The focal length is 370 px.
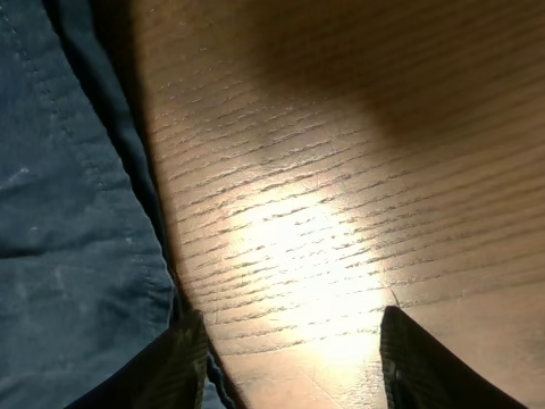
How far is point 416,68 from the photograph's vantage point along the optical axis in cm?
11.6

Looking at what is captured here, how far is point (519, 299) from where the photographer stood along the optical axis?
14.4cm

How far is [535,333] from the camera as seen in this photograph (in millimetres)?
149

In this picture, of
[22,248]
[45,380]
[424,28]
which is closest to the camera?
[424,28]

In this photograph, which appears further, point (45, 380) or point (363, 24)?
point (45, 380)

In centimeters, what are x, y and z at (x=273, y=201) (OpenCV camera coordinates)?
(0.0, -0.1, 14.1)

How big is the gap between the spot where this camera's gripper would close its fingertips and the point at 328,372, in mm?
92

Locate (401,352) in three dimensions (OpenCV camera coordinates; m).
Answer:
(0.027, 0.031, 0.076)

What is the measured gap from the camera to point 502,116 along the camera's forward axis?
11.8cm

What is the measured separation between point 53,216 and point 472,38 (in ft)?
0.549

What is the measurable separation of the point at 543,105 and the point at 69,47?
0.521ft

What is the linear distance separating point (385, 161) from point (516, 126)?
0.044 meters

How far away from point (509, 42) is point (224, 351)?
0.167 metres

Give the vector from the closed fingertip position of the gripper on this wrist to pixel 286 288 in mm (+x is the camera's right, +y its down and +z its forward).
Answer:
(2, 1, 61)

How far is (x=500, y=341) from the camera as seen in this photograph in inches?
6.03

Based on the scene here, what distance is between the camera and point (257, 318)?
0.165m

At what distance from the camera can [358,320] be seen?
6.22 inches

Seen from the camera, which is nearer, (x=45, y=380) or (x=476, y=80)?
(x=476, y=80)

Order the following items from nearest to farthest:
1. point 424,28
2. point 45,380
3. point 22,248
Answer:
point 424,28 < point 22,248 < point 45,380

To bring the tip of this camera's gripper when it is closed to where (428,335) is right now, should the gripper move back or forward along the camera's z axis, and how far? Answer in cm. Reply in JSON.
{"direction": "back", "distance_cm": 2.0}

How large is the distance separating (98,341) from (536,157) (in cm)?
20.1

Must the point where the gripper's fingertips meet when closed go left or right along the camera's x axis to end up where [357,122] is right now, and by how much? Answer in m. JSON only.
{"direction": "right", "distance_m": 0.025}

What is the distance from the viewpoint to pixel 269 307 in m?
0.162

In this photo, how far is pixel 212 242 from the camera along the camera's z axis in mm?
152

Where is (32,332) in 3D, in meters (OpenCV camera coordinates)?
(-0.115, 0.061, 0.182)

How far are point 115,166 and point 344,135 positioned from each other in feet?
0.282

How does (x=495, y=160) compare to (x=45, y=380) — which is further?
(x=45, y=380)
